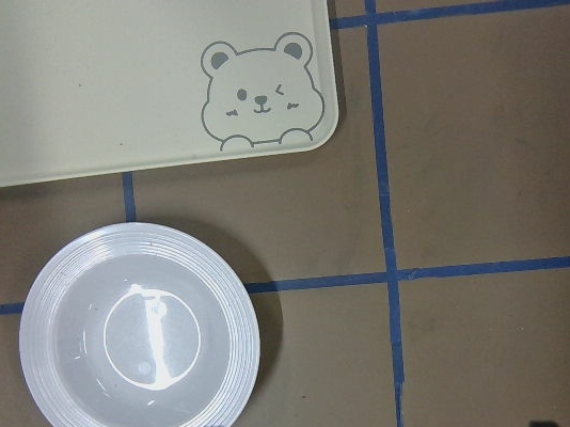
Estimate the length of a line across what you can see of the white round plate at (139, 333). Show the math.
Actual span ≈ 22.3 cm
Edge pixels: (38, 406), (238, 278)
Apparent span = sqrt((238 - 38)^2 + (406 - 278)^2) = 237 px
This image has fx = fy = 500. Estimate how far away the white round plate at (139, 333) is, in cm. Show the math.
Depth = focal length * actual span / apparent span = 500 * 22.3 / 237 = 47.0 cm
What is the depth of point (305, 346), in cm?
48.3
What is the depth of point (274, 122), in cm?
46.8
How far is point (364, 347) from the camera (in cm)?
48.0
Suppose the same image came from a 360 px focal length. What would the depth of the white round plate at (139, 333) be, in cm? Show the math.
Depth = focal length * actual span / apparent span = 360 * 22.3 / 237 = 33.9 cm
